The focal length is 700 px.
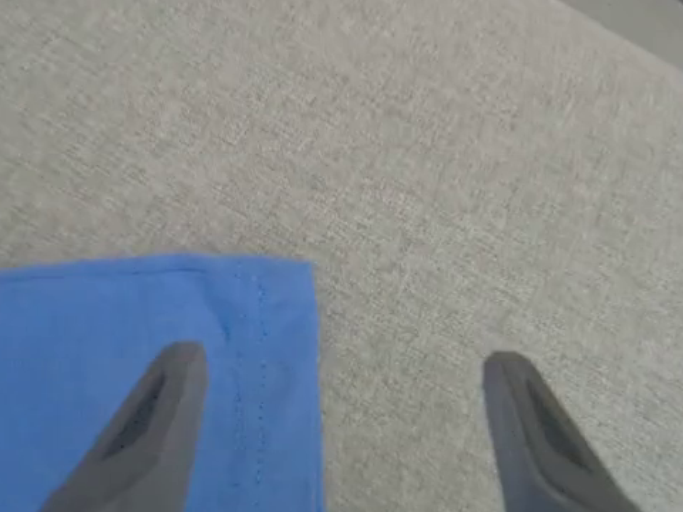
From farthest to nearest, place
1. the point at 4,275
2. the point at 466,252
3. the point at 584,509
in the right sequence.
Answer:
the point at 466,252
the point at 4,275
the point at 584,509

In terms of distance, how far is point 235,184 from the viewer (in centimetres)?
18.2

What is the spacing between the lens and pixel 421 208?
190 mm

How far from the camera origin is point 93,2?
0.640 feet

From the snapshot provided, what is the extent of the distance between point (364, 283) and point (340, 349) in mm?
18

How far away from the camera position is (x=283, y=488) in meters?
0.156

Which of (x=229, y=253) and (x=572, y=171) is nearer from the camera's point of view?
(x=229, y=253)

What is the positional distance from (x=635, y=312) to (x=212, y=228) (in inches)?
4.47

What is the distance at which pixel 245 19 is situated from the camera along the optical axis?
0.202 metres

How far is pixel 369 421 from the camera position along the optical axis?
16.7 centimetres

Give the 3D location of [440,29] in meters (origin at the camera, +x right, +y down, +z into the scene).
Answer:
(0.029, -0.067, 0.214)

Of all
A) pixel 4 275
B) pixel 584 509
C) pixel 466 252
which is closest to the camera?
pixel 584 509

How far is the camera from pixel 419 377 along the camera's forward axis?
173mm

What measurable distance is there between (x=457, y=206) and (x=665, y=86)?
0.271ft

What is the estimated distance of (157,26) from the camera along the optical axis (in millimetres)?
196

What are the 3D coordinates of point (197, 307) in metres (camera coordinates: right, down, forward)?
(-0.034, 0.012, 0.164)

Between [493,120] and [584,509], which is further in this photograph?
[493,120]

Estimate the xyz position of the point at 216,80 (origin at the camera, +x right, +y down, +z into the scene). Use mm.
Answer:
(-34, -47, 193)

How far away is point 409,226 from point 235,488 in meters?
0.080

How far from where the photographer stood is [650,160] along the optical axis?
8.30 inches

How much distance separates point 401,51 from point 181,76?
0.209 feet

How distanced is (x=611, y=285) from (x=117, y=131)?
0.137 meters

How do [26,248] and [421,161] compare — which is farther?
[421,161]
